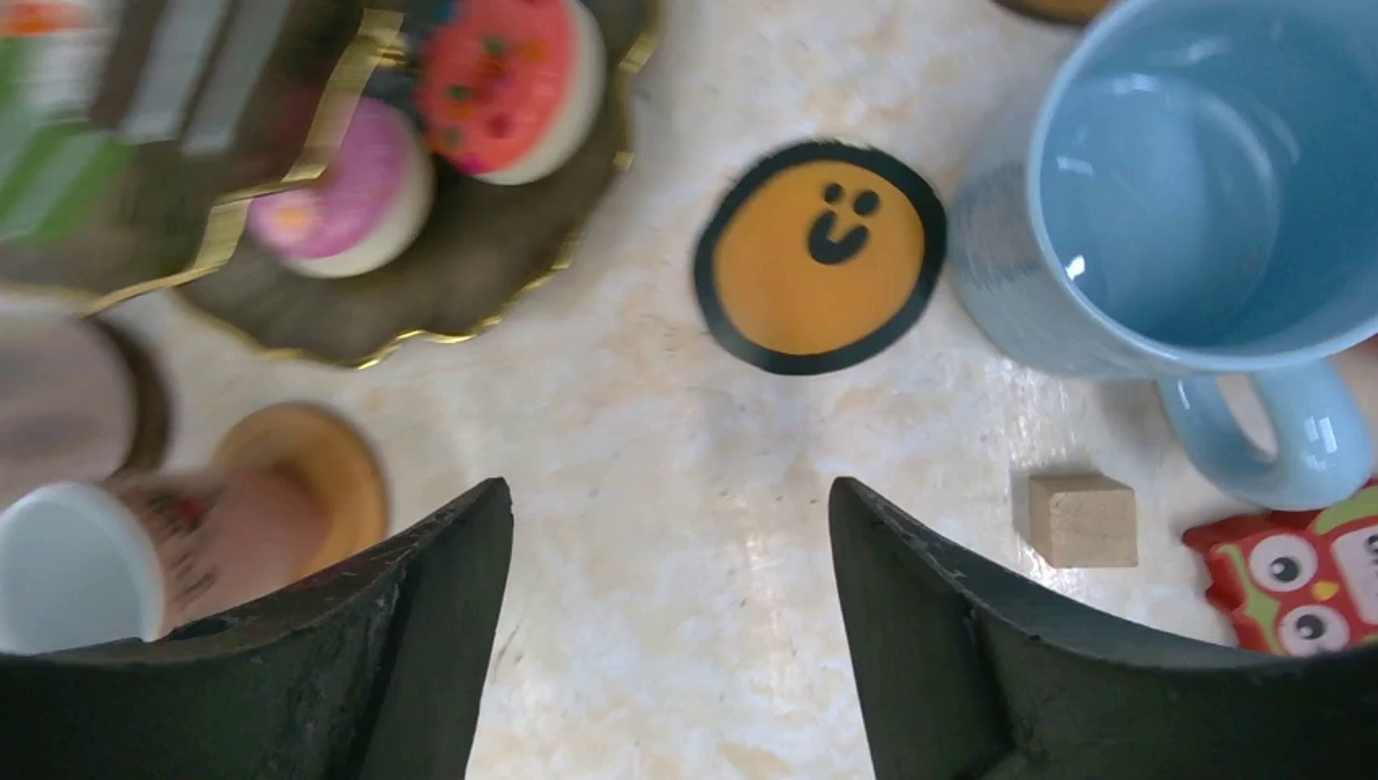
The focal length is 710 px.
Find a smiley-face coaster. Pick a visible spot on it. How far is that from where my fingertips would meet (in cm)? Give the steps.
Where the fingertips would meet: at (670, 492), depth ≈ 14.9 cm
Smiley-face coaster: at (824, 234), depth ≈ 25.3 cm
Forward = object depth - fingertip depth = 25.3 - 14.9 = 10.4 cm
Right of the fingertips ≈ 5.3 cm
Down from the fingertips ≈ -7.8 cm
Distance = √(forward² + right² + down²) = √(10.4² + 5.3² + (-7.8)²) = 14.0 cm
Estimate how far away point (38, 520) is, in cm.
21.8
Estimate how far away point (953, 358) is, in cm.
24.7
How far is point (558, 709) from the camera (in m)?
0.288
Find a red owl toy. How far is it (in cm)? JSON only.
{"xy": [1289, 559], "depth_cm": 21.3}
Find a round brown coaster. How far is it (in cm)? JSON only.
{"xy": [290, 437], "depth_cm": 30.0}
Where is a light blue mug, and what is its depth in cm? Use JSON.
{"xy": [1164, 210], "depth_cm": 22.6}
